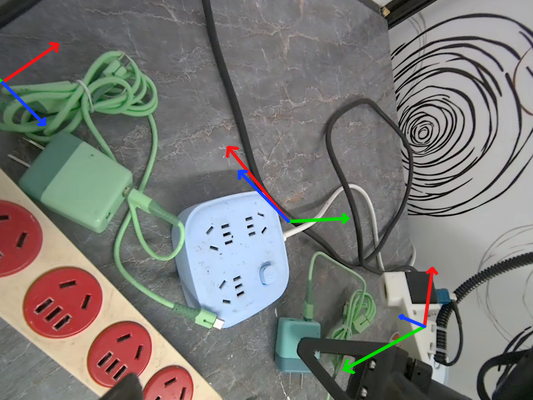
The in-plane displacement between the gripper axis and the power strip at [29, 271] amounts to 13cm left and 0cm up.
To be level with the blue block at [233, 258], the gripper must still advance 13cm.
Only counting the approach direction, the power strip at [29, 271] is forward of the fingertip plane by 6cm.
